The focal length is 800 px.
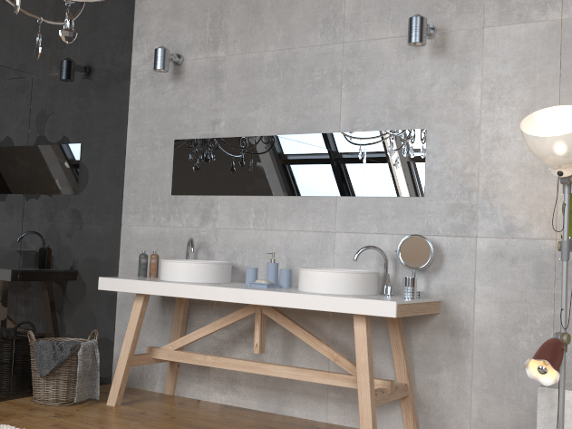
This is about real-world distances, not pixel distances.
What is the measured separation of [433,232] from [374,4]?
4.56ft

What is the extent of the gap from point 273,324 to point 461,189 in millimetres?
1440

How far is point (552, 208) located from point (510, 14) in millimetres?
1051

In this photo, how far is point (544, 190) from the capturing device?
4060 millimetres

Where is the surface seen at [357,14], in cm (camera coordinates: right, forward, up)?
(42, 472, 118)

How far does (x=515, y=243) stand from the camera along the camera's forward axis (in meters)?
4.13

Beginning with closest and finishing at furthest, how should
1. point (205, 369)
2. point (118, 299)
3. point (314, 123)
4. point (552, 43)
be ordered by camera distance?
point (552, 43), point (314, 123), point (205, 369), point (118, 299)

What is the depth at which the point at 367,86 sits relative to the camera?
15.3 ft

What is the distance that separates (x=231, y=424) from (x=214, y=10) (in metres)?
2.66

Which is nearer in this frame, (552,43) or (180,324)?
(552,43)

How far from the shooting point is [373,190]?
15.1ft

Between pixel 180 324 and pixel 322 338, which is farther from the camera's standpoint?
pixel 180 324

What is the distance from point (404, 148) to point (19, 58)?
2.41m

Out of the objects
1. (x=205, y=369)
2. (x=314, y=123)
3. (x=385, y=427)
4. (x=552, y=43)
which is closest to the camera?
(x=552, y=43)

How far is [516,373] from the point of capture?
4.09 meters

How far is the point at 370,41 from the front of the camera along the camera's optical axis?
4.67m

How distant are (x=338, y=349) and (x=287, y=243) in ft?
2.34

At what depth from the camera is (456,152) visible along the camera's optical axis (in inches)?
171

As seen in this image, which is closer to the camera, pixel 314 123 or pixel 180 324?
pixel 314 123

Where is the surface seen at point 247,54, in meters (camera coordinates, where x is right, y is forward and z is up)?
(-0.25, 5.16, 1.03)

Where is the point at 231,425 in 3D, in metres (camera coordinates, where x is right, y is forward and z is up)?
(-0.30, 4.49, -1.17)

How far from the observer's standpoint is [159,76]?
556 centimetres

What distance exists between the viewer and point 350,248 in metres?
4.66
